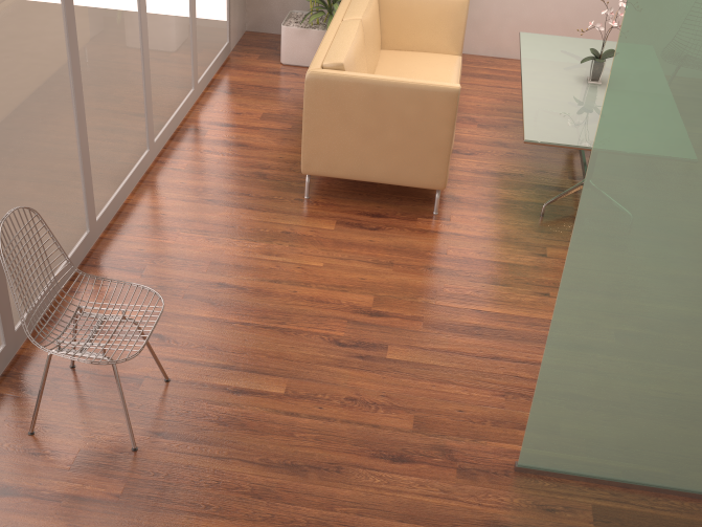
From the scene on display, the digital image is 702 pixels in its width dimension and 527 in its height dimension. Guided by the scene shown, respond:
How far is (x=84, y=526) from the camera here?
336 cm

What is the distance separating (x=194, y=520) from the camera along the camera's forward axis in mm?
3428

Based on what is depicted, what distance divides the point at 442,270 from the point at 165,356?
161 cm

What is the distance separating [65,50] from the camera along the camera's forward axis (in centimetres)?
434

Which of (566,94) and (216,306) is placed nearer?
(216,306)

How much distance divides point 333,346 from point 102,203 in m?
1.61

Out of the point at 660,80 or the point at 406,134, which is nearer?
the point at 660,80

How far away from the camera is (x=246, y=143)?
621cm

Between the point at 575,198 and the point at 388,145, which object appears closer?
the point at 388,145

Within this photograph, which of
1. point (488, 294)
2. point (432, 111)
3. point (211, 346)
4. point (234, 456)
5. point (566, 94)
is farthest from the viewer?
point (566, 94)

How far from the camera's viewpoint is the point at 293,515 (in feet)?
11.4

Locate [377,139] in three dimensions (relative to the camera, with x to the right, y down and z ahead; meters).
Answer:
(0.15, -0.71, 5.34)

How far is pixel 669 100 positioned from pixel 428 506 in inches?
68.3

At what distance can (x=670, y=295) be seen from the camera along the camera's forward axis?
3252mm

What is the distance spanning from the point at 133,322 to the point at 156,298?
3.06 feet

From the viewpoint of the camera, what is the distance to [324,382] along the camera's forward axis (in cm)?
416

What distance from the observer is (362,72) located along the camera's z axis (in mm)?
5654

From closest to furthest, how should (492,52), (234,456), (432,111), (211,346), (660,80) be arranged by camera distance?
(660,80), (234,456), (211,346), (432,111), (492,52)

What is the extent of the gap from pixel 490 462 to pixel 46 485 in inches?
70.1

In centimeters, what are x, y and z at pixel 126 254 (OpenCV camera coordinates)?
(-121, -5, 496)

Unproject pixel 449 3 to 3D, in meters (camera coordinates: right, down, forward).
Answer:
(0.69, -1.81, 6.58)

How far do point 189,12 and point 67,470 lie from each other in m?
3.69

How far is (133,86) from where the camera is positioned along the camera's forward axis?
5.34 metres
